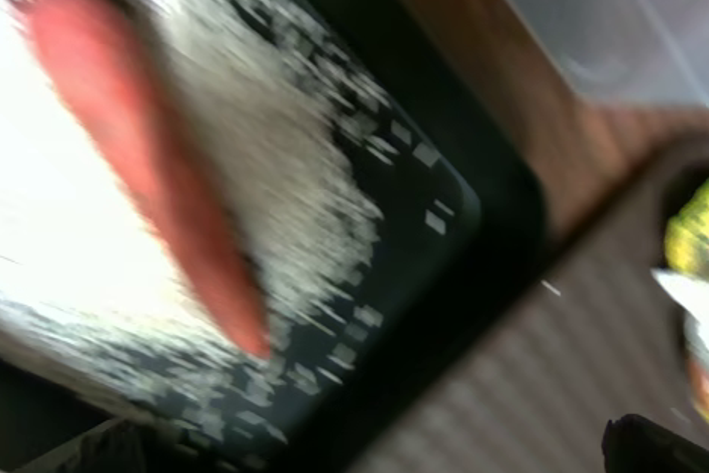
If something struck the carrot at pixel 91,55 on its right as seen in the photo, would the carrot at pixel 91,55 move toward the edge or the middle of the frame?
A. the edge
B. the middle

A

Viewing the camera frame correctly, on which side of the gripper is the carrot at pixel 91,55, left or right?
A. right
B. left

B

